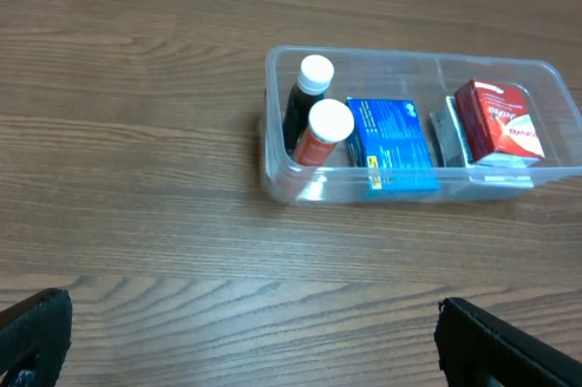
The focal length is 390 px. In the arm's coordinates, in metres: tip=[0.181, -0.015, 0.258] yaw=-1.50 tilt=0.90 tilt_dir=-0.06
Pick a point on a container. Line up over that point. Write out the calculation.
Container: at (391, 74)
Where the gripper would land: (200, 341)
Error right in the picture ≈ 0.176 m
Error up in the picture ≈ 0.255 m
Picture right, in the arm's axes = (cos(yaw), sin(yaw)) = (cos(-1.50), sin(-1.50)) = (0.071, -0.997)
Picture up, in the arm's axes = (-sin(yaw), cos(yaw)) = (0.997, 0.071)
Move = error right * picture right + error up * picture up = 0.176 * (0.071, -0.997) + 0.255 * (0.997, 0.071) = (0.267, -0.157) m
Goal = tip + move = (0.181, -0.015) + (0.267, -0.157) = (0.448, -0.172) m
Distance to move = sqrt(0.267^2 + (-0.157)^2) = 0.310 m
Lined up before moving (within 0.02 m)? 0.310 >= 0.02, so no
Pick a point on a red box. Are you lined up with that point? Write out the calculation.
Red box: at (499, 128)
Where the gripper would land: (200, 341)
Error right in the picture ≈ 0.282 m
Error up in the picture ≈ 0.198 m
Picture right, in the arm's axes = (cos(yaw), sin(yaw)) = (cos(-1.50), sin(-1.50)) = (0.071, -0.997)
Picture up, in the arm's axes = (-sin(yaw), cos(yaw)) = (0.997, 0.071)
Move = error right * picture right + error up * picture up = 0.282 * (0.071, -0.997) + 0.198 * (0.997, 0.071) = (0.217, -0.267) m
Goal = tip + move = (0.181, -0.015) + (0.217, -0.267) = (0.398, -0.282) m
Distance to move = sqrt(0.217^2 + (-0.267)^2) = 0.344 m
Lined up (within 0.02 m)? 0.344 >= 0.02, so no
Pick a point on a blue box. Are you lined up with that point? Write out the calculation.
Blue box: at (386, 139)
Where the gripper would land: (200, 341)
Error right in the picture ≈ 0.180 m
Error up in the picture ≈ 0.198 m
Picture right, in the arm's axes = (cos(yaw), sin(yaw)) = (cos(-1.50), sin(-1.50)) = (0.071, -0.997)
Picture up, in the arm's axes = (-sin(yaw), cos(yaw)) = (0.997, 0.071)
Move = error right * picture right + error up * picture up = 0.180 * (0.071, -0.997) + 0.198 * (0.997, 0.071) = (0.210, -0.165) m
Goal = tip + move = (0.181, -0.015) + (0.210, -0.165) = (0.391, -0.180) m
Distance to move = sqrt(0.210^2 + (-0.165)^2) = 0.267 m
Lined up (within 0.02 m)? 0.267 >= 0.02, so no
